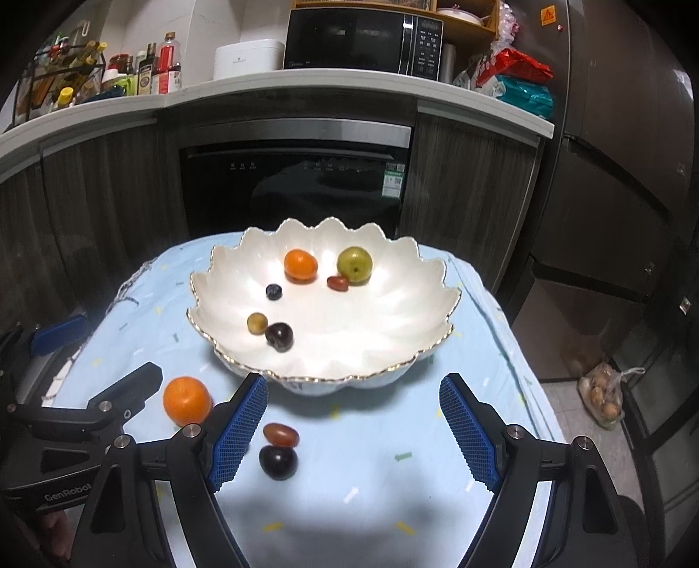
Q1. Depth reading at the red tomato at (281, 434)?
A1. approx. 18.5 centimeters

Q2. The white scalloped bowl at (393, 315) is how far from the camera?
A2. approx. 32.0 centimeters

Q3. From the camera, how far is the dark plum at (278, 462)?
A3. approx. 16.1 centimeters

